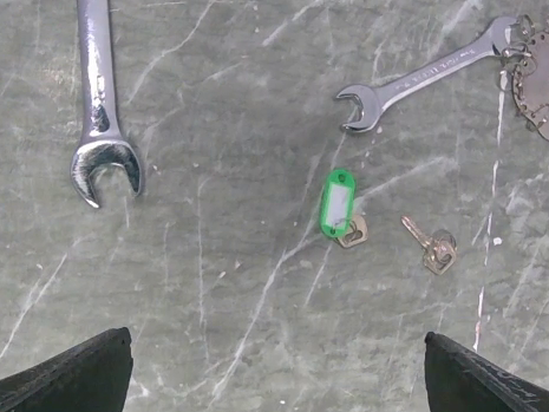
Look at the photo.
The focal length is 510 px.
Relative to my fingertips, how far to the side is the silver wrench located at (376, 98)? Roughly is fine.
right 62 millimeters

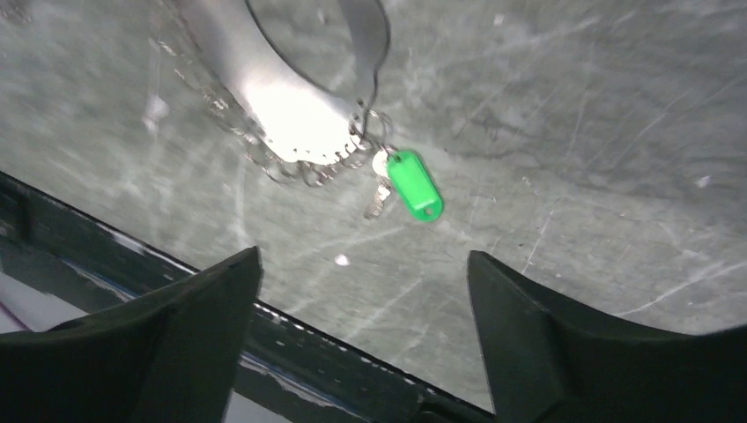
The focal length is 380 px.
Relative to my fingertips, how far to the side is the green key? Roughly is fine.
right 23 millimeters

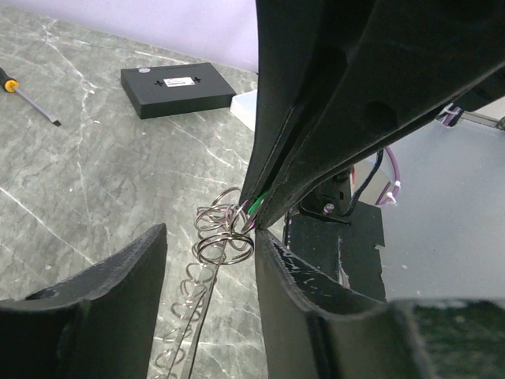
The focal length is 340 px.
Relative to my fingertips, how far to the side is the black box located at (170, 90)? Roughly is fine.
left 80 millimeters

